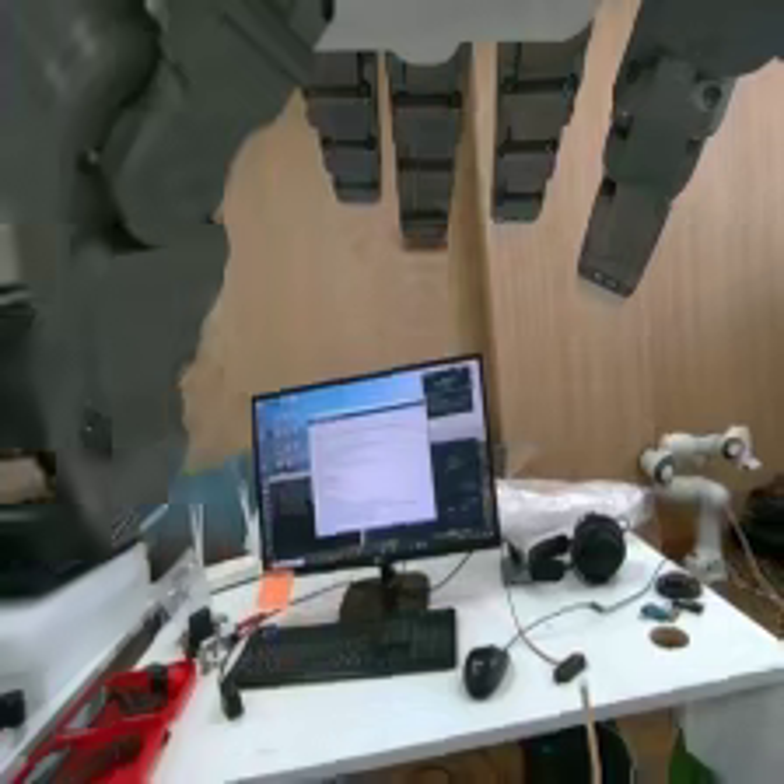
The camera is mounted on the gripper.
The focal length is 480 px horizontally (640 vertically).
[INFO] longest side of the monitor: 53 cm
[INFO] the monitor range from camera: 109 cm
